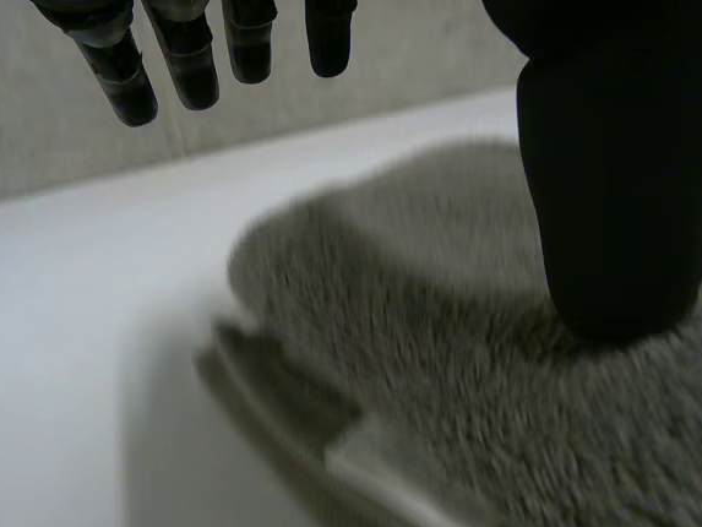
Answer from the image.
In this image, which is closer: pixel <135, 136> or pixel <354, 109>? pixel <135, 136>
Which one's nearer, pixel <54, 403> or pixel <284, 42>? pixel <54, 403>
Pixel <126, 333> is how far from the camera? 251 mm
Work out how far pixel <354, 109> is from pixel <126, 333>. 517 mm
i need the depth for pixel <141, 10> 528 mm
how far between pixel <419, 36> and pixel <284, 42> 204 mm
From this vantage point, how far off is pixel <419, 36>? 686 mm
